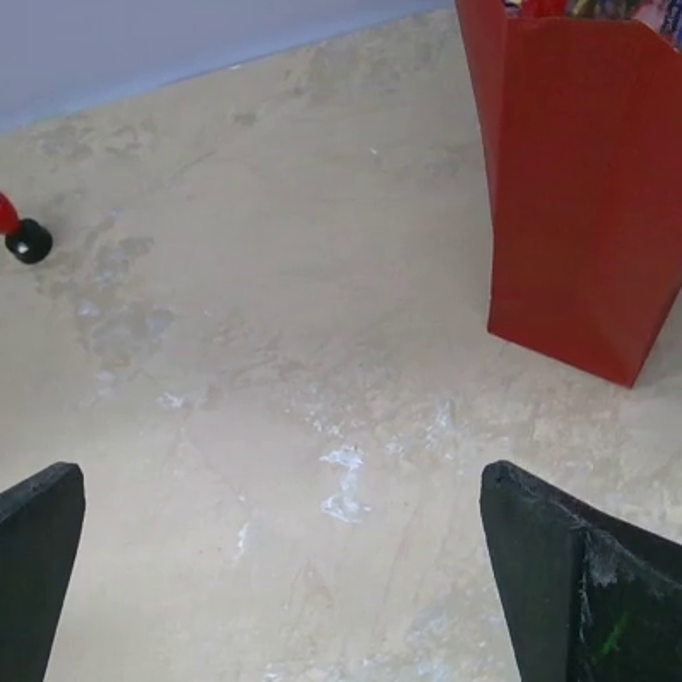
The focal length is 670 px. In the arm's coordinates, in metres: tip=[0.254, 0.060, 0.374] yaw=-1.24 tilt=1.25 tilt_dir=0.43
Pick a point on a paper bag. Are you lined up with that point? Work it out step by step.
Paper bag: at (600, 194)
Where the gripper would land if lowered vertically: (426, 594)
Error right in the picture ≈ 0.119 m
Error up in the picture ≈ 0.182 m
Picture right, in the arm's axes = (cos(yaw), sin(yaw)) = (cos(-1.24), sin(-1.24)) = (0.325, -0.946)
Picture up, in the arm's axes = (-sin(yaw), cos(yaw)) = (0.946, 0.325)
Move = error right × picture right + error up × picture up = 0.119 × (0.325, -0.946) + 0.182 × (0.946, 0.325) = (0.211, -0.053) m
New position = tip + move = (0.254, 0.060) + (0.211, -0.053) = (0.465, 0.007) m
Length of the move = √(0.211² + (-0.053)²) = 0.218 m
Lined up (within 0.02 m)? 0.218 ≥ 0.02, so no
